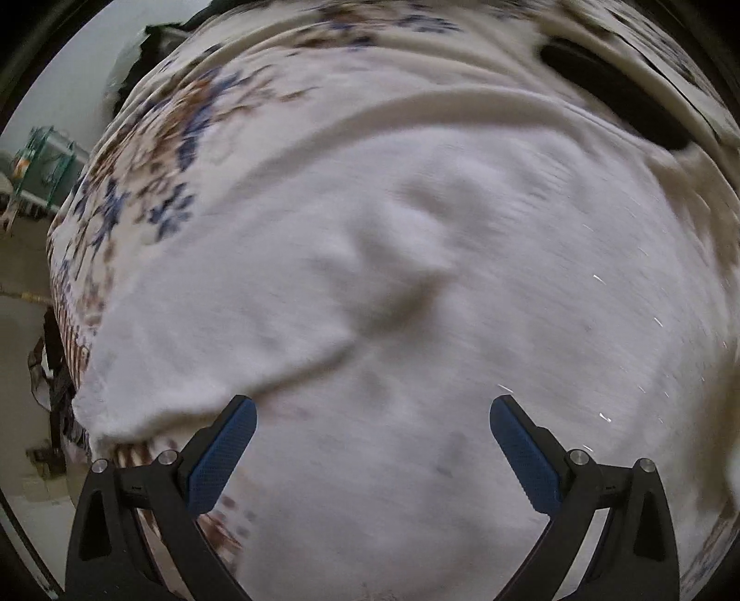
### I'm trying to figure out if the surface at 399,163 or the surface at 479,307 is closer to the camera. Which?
The surface at 479,307.

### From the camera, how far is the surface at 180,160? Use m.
About 0.238 m.

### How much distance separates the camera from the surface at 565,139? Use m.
It's about 0.168 m away.

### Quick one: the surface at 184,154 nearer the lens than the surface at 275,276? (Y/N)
N

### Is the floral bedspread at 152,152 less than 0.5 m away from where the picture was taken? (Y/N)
Y

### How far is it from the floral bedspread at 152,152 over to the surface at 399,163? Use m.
Around 0.354 m, point to point.

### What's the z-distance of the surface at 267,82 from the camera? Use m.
About 0.235 m.

